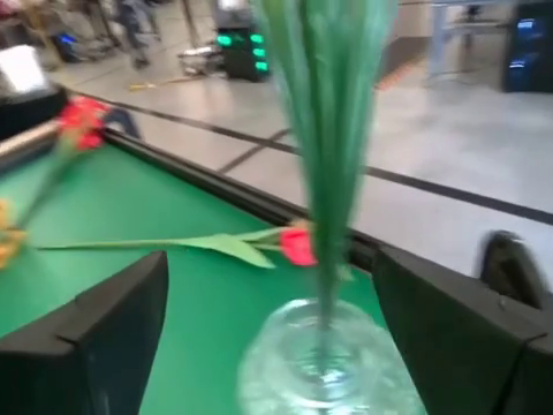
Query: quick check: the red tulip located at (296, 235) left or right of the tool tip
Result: Right
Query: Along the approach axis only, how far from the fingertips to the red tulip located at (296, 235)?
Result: 20.6 cm
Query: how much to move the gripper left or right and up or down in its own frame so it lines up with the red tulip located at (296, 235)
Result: Right: 4.9 cm and down: 8.7 cm
